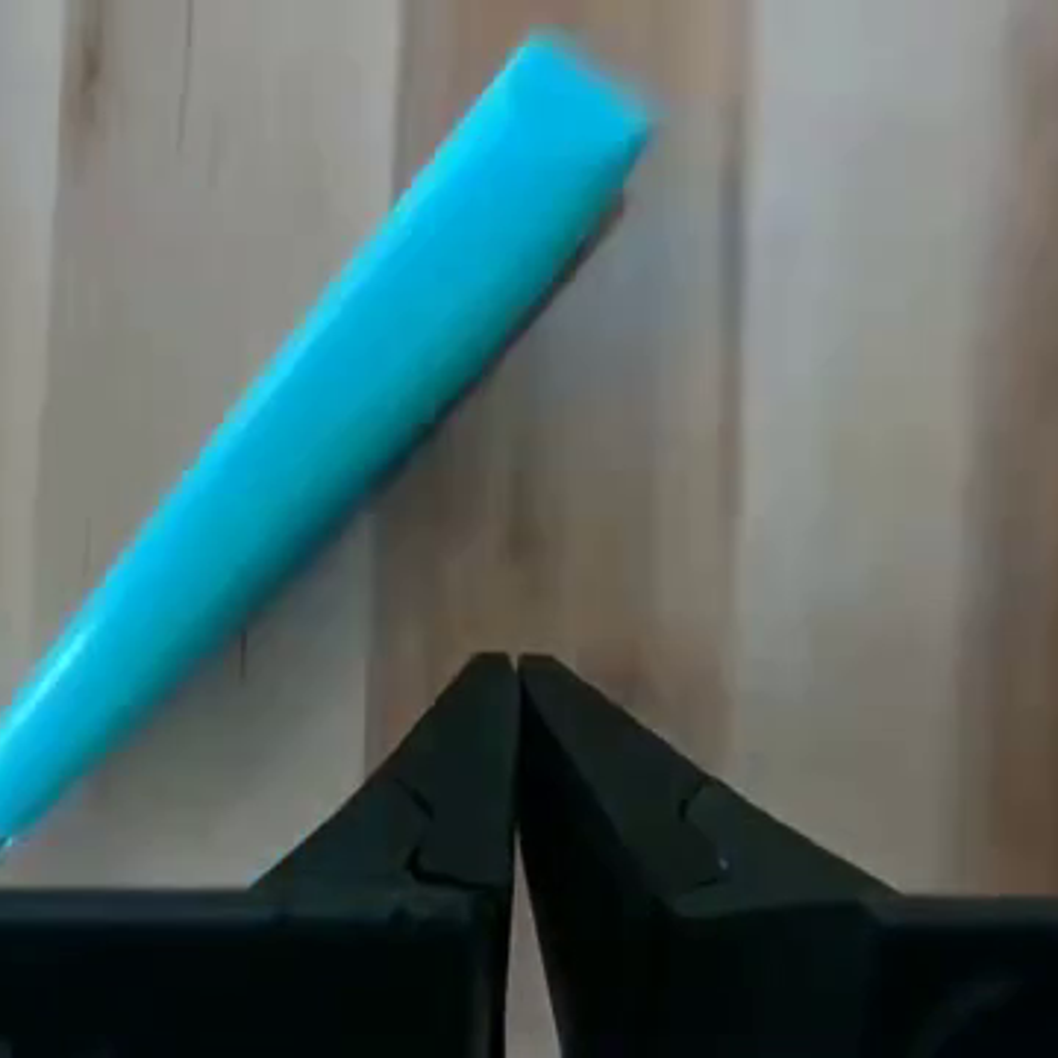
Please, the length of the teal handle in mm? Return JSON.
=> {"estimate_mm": 107}
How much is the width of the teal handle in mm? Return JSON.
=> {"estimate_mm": 17}
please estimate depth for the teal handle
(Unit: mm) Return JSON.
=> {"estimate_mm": 101}
